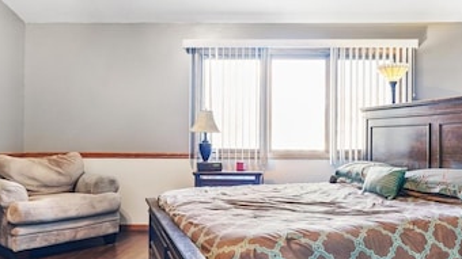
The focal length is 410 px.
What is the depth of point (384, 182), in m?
2.75
